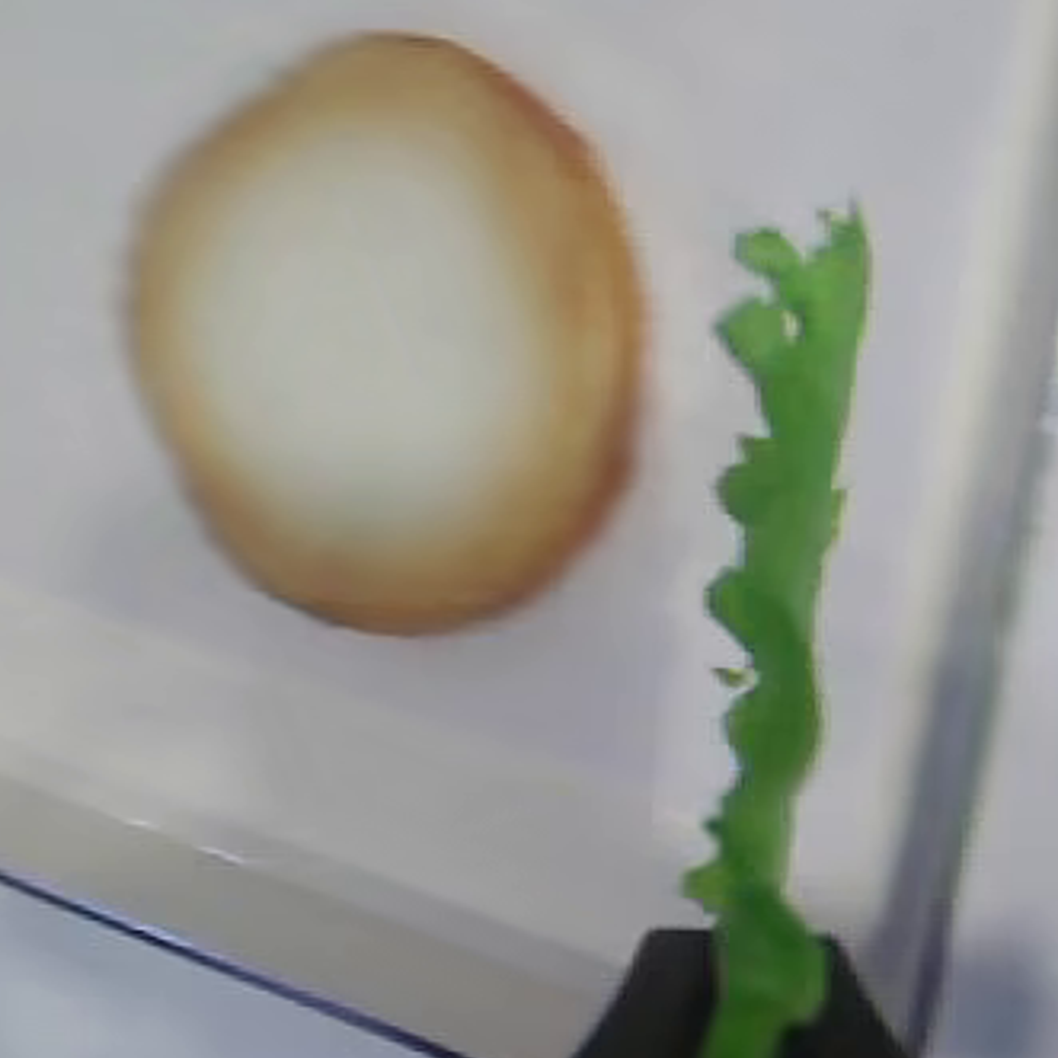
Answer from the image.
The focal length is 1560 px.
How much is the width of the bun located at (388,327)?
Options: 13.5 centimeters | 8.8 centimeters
8.8 centimeters
